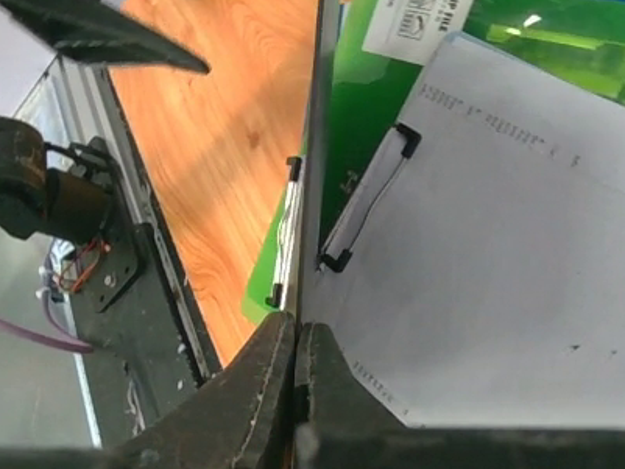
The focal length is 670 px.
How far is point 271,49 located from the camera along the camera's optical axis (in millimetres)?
575

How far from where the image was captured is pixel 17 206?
56.8cm

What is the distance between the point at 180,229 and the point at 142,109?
172mm

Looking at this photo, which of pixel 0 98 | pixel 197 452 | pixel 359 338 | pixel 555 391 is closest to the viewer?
pixel 197 452

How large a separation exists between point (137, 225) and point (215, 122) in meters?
0.121

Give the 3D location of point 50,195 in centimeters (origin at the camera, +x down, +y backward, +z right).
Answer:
(-3.5, -60.6, -23.5)

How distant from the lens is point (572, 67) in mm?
335

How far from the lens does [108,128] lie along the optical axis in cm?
72.3

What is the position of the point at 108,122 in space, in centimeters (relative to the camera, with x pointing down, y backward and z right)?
(-12.0, -72.7, -22.0)

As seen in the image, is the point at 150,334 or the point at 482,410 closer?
the point at 482,410

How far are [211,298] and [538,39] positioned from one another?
12.21 inches

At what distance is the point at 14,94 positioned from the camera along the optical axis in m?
0.882

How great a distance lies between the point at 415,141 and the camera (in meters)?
0.382

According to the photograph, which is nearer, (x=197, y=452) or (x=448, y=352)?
(x=197, y=452)

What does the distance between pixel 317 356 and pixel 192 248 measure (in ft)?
1.527

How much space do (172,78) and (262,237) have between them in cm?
24.2

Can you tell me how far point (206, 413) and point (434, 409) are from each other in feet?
0.907

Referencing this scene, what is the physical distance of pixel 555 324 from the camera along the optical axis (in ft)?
1.023

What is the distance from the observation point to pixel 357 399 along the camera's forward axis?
9.3 centimetres

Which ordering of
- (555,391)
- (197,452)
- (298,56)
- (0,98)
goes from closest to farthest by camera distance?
(197,452) < (555,391) < (298,56) < (0,98)

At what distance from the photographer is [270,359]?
4.37 inches

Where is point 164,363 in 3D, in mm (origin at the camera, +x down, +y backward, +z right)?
(105, -543, -120)

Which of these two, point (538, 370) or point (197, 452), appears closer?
point (197, 452)
